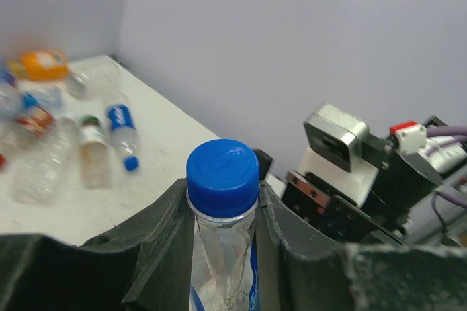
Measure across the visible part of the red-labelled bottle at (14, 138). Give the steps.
True size ≈ 5.0 cm
Opposite edges: (5, 127), (23, 149)
Size in pixels = √((23 - 5)² + (149 - 127)²) = 28 px
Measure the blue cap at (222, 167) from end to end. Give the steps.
True size ≈ 3.3 cm
Opposite edges: (222, 139), (222, 217)
Size in pixels = 217 - 139 = 78 px
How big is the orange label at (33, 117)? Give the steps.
True size ≈ 4.9 cm
Opposite edges: (26, 111), (46, 128)
Size in pixels = √((46 - 26)² + (128 - 111)²) = 26 px
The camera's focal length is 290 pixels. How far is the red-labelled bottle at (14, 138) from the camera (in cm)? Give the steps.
Depth = focal length × true size / size in pixels = 290 × 5.0 / 28 = 51.8 cm
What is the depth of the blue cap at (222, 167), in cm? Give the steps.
Depth = focal length × true size / size in pixels = 290 × 3.3 / 78 = 12.3 cm
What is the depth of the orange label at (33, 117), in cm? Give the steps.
Depth = focal length × true size / size in pixels = 290 × 4.9 / 26 = 54.7 cm
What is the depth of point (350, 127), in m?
0.212
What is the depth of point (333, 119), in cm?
21.9
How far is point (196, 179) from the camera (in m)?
0.111
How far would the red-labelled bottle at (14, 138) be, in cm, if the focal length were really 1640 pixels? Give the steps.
Depth = focal length × true size / size in pixels = 1640 × 5.0 / 28 = 292.9 cm
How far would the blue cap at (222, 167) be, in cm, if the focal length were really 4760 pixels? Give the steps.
Depth = focal length × true size / size in pixels = 4760 × 3.3 / 78 = 201.4 cm
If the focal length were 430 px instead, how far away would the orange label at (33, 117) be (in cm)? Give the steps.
Depth = focal length × true size / size in pixels = 430 × 4.9 / 26 = 81.0 cm
